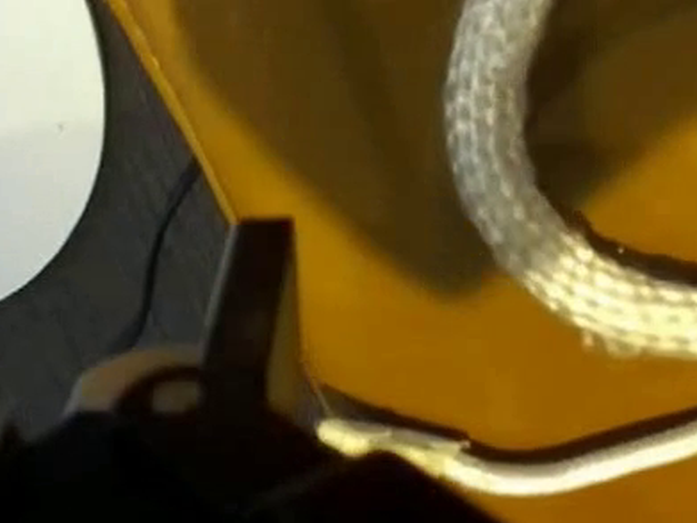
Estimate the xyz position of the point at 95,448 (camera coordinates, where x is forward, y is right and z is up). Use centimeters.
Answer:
(11.4, -2.1, -1.6)

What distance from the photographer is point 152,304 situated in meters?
1.257

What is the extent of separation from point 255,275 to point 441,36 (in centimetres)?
10.8

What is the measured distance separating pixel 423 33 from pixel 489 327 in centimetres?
6.5

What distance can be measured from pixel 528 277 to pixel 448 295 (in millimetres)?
25

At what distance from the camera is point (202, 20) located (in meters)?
0.245

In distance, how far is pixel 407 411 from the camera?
28.4 centimetres

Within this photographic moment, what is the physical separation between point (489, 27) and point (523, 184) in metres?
0.031

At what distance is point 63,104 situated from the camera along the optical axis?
116.0cm

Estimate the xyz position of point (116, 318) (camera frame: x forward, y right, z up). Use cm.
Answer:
(128.0, -22.1, -5.3)

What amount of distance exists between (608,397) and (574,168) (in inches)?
2.10

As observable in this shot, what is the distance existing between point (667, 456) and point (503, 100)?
0.292 ft

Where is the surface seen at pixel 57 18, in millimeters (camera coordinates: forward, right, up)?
(1114, -247, 207)

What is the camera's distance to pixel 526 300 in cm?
26.3

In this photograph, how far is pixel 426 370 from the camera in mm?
277

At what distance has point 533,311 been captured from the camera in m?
0.264

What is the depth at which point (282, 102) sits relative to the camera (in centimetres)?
25.1

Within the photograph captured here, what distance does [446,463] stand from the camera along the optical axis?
0.279m
